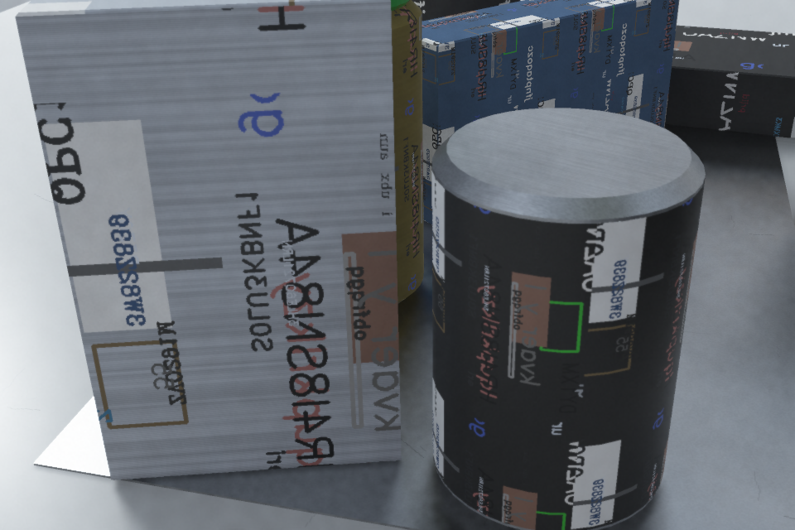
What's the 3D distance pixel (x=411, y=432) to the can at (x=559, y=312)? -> Straight-line distance, pixel (x=411, y=432) to the can at (x=559, y=312): 0.103 m.
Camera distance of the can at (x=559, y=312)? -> The depth of the can at (x=559, y=312) is 0.249 m.
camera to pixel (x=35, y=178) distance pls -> Judging by eye, pixel (x=35, y=178) is 0.539 m from the camera.
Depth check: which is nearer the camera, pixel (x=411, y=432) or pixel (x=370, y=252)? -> Out of pixel (x=411, y=432) and pixel (x=370, y=252), closest to the camera is pixel (x=370, y=252).
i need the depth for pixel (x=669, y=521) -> From where the picture was taken, pixel (x=669, y=521) is about 0.294 m away.
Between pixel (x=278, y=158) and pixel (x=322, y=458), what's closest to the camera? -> Between pixel (x=278, y=158) and pixel (x=322, y=458), the one closer to the camera is pixel (x=278, y=158).
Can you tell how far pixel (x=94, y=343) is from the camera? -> The camera sees pixel (x=94, y=343) at a depth of 0.289 m.
